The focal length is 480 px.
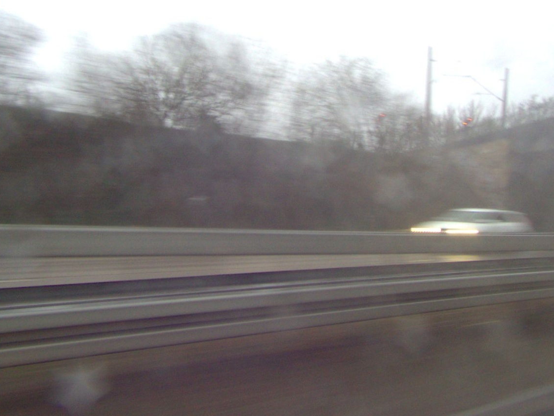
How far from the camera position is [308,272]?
429 cm

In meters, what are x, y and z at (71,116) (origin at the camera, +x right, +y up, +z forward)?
(-9.91, 4.24, 22.59)

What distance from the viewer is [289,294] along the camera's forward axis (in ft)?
12.6

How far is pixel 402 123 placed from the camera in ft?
105

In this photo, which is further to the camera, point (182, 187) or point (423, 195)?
point (423, 195)

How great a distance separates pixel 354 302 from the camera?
4192 mm

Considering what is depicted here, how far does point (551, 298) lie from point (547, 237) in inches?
41.9

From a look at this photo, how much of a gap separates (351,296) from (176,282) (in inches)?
60.3

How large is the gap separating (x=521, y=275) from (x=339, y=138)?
2694cm

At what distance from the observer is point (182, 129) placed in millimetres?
26086

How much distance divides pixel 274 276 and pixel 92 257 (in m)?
1.84

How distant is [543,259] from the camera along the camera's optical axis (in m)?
6.65

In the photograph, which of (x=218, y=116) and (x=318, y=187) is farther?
(x=318, y=187)

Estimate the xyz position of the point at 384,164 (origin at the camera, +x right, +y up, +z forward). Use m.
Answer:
(7.06, 2.77, 32.41)

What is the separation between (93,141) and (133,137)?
4.13 metres

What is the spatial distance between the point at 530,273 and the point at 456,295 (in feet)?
4.22

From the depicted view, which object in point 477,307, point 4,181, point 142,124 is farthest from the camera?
point 142,124

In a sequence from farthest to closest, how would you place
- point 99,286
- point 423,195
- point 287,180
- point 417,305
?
point 423,195 → point 287,180 → point 417,305 → point 99,286

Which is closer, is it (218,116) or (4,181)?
(4,181)

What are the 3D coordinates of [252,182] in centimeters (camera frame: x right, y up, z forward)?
(-123, 124, 2403)

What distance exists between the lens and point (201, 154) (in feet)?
77.4

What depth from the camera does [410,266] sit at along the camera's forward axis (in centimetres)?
509

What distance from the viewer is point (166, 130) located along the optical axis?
1005 inches
